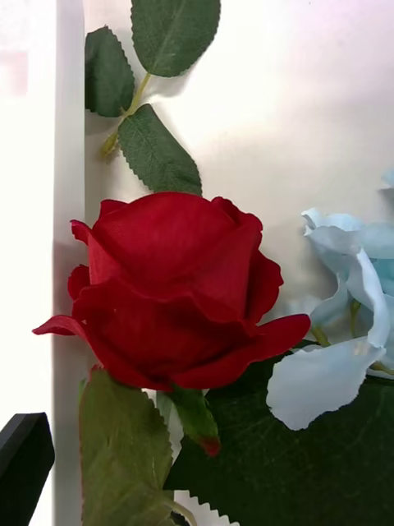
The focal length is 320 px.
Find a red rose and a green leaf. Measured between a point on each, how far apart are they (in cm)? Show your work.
Red rose: pixel (156, 291), depth ≈ 8.3 cm
Green leaf: pixel (162, 37), depth ≈ 15.6 cm
Offset across the image ≈ 11.8 cm
Depth offset = 15.6 - 8.3 = 7.3 cm
Straight-line distance = √(offset across the image² + depth offset²) = √(11.8² + 7.3²) = 13.9 cm
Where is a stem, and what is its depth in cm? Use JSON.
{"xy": [319, 334], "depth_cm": 13.4}
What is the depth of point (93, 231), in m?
0.097
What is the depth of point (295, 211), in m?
0.156
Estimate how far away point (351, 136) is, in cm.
15.4
